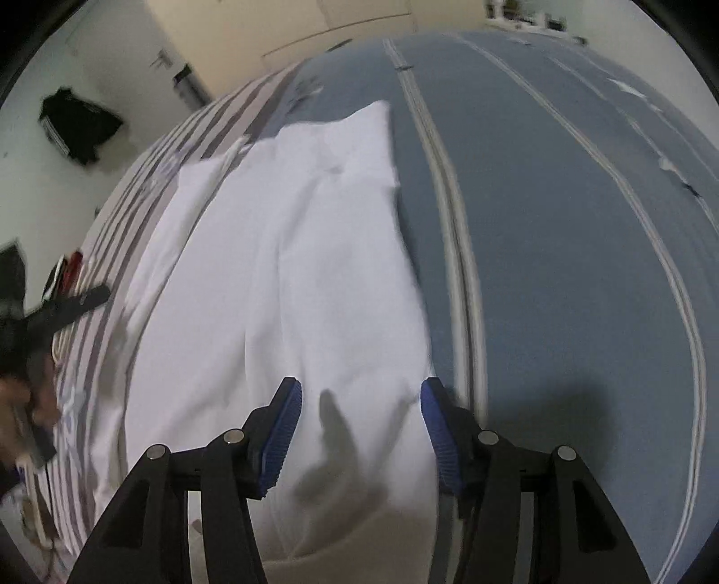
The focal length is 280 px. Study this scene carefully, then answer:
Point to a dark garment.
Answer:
(76, 126)

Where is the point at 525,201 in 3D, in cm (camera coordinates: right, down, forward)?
(13.4, -9.1, 18.6)

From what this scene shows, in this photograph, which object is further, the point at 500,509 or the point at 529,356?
the point at 529,356

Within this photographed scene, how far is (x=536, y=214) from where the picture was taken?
0.18 metres

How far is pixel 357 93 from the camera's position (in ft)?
1.19

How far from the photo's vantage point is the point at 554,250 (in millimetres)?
162

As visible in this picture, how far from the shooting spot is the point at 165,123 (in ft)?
5.08

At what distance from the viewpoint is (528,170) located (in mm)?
200

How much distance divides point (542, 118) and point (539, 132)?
0.05m

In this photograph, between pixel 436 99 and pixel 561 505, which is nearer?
pixel 561 505

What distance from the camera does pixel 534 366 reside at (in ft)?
0.45

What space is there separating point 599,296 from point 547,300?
0.146 feet

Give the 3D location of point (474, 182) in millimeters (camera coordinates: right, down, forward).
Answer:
(97, -113, 209)

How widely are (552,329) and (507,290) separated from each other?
0.04 metres

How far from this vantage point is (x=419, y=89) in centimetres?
32.1

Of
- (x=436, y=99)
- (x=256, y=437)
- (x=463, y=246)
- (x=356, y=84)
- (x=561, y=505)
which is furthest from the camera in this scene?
(x=356, y=84)

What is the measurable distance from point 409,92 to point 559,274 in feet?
1.17

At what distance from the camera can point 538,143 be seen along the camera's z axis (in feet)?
0.70
